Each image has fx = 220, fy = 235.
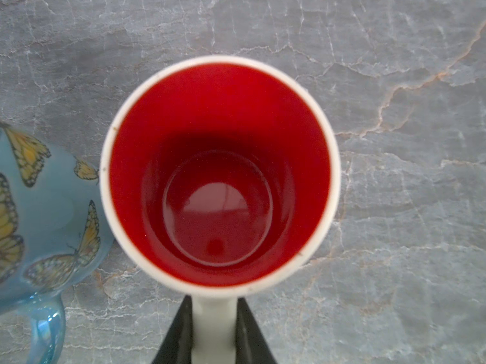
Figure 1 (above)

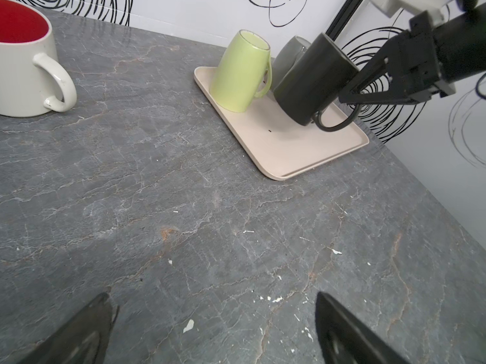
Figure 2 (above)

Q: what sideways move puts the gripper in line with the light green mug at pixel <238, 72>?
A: right: 0.040 m
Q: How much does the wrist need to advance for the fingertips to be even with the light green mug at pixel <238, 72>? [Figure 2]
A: approx. 0.328 m
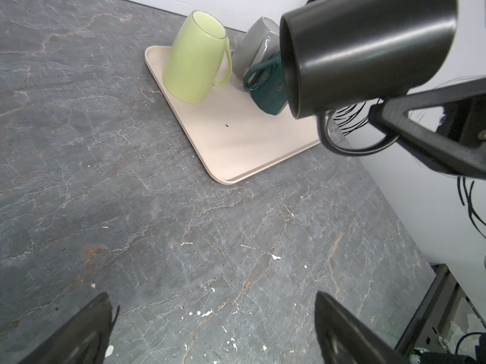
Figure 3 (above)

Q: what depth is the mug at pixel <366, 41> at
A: approx. 0.147 m
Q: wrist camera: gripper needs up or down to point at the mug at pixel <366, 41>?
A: up
